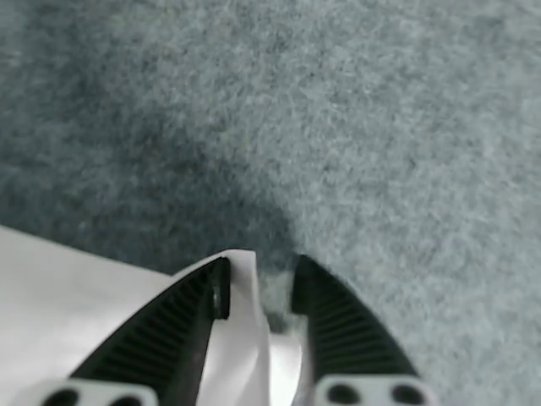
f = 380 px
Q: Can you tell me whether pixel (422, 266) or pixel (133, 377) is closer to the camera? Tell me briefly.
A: Pixel (133, 377) is closer.
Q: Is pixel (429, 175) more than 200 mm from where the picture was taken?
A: no
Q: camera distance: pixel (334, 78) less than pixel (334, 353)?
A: no
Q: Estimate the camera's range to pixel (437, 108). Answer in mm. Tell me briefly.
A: That's 136 mm.
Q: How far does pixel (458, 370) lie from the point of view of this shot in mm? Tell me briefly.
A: It's roughly 142 mm from the lens.
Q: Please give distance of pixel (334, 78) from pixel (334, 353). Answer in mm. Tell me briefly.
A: Just about 90 mm.
